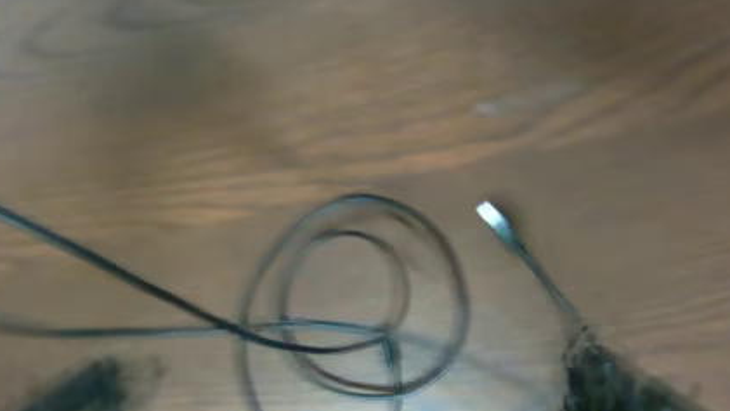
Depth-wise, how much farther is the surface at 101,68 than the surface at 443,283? roughly 12.3 cm
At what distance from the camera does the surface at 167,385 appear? roughly 49.4 cm
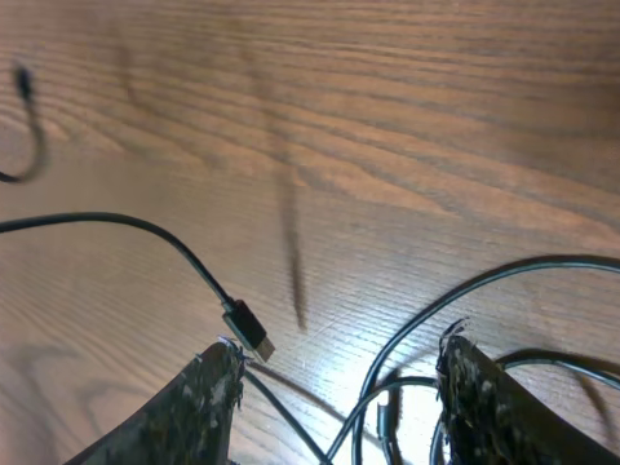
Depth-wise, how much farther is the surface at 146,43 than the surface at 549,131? roughly 13.5 cm
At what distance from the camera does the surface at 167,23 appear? roughly 33.1 cm
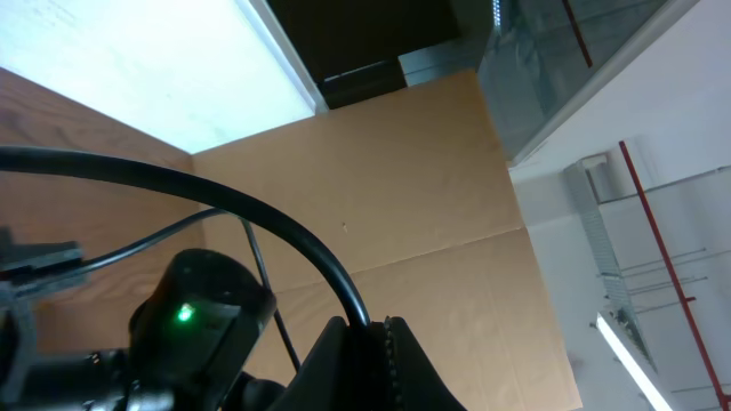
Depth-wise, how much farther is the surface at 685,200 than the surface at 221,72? roughly 225.5 cm
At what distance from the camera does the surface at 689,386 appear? roughly 271.2 cm
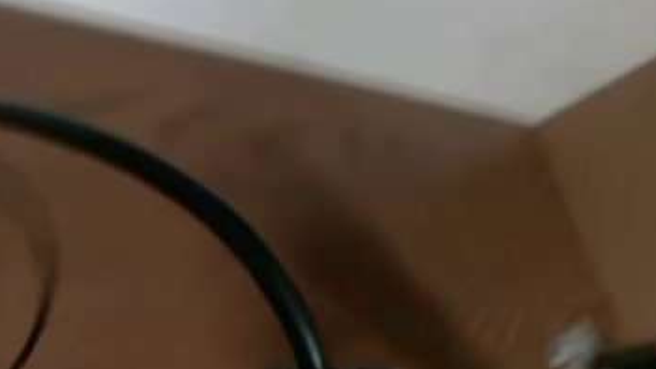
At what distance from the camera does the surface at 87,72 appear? roughly 48.7 cm
